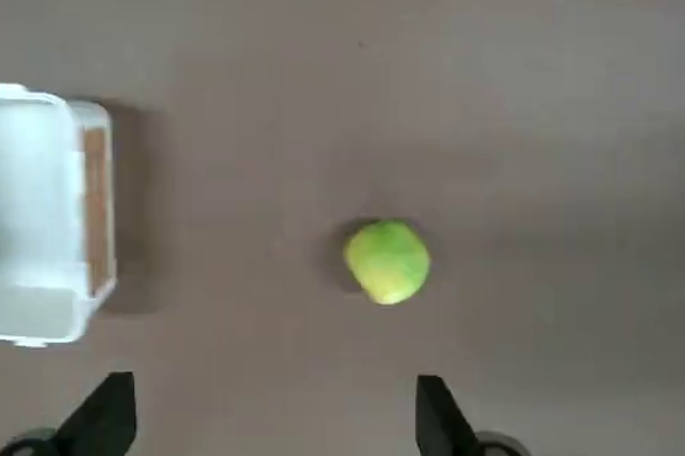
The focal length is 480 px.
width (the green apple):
2.9 inches
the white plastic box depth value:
20.2 inches
